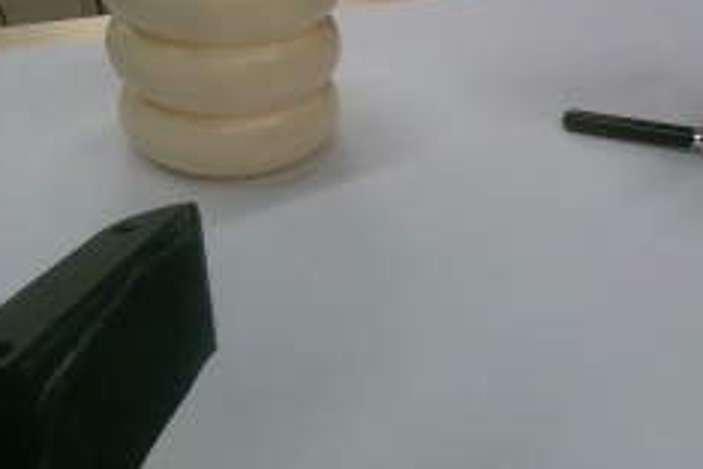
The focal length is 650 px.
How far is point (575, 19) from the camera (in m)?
0.54
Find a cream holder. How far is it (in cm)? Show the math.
Pixel: (223, 34)
Opposite edges: (106, 45), (337, 45)
Span in pixels = 337 - 106 = 231 px
Physical span: about 9.6 cm
Depth = focal length * physical span / span in pixels = 650 * 9.6 / 231 = 27.0 cm
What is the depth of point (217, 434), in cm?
19.3
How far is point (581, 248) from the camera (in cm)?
28.6
